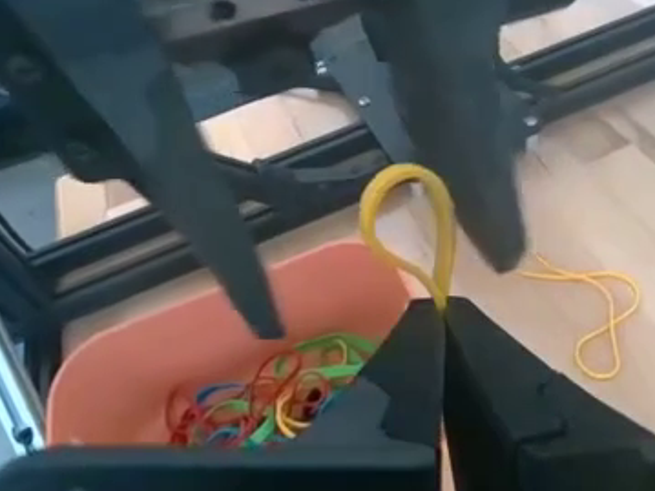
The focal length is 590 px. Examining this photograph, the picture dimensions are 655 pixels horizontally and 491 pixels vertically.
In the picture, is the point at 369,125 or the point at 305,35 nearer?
the point at 305,35

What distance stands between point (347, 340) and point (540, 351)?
0.124m

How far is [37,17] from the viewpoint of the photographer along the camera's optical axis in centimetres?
10.4

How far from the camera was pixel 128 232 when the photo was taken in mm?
503

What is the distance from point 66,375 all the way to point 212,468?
0.334 m

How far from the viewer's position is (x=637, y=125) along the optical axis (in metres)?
0.476

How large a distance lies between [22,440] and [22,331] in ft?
0.290

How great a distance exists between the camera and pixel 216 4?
0.132 m

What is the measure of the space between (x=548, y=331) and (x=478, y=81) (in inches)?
11.80

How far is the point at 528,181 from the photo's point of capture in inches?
18.23

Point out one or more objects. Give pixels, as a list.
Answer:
- yellow rubber band (413,216)

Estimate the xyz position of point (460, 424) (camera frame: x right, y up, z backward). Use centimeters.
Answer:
(1.9, -2.5, -8.3)

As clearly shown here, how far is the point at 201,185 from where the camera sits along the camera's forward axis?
0.105 metres

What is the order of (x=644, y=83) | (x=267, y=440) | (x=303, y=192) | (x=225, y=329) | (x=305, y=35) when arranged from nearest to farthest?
1. (x=305, y=35)
2. (x=267, y=440)
3. (x=225, y=329)
4. (x=303, y=192)
5. (x=644, y=83)

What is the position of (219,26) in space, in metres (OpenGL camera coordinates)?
(-0.025, 0.051, -0.141)

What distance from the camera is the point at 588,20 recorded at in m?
0.579

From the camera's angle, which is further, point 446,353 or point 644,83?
point 644,83

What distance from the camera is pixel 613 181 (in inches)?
17.39
